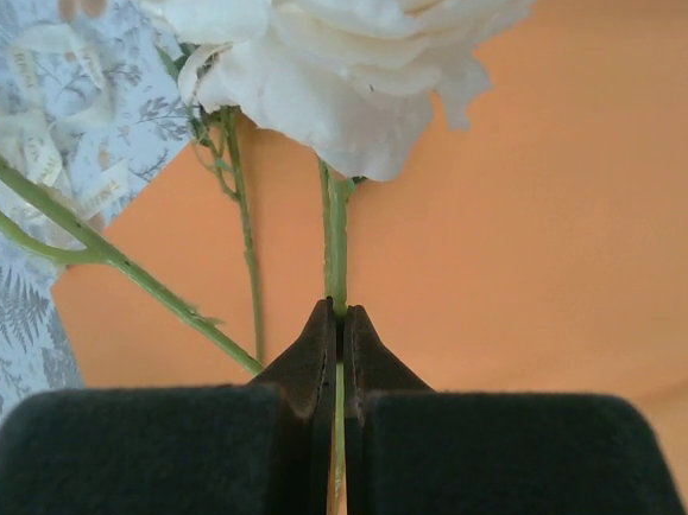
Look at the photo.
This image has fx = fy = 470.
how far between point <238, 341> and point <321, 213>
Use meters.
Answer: About 0.126 m.
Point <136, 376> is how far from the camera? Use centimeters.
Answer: About 43.3 cm.
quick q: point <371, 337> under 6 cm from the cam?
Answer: No.
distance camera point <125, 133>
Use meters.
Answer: About 0.400 m.
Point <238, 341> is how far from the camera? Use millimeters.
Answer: About 360 mm.
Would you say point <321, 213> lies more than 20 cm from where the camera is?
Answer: Yes.
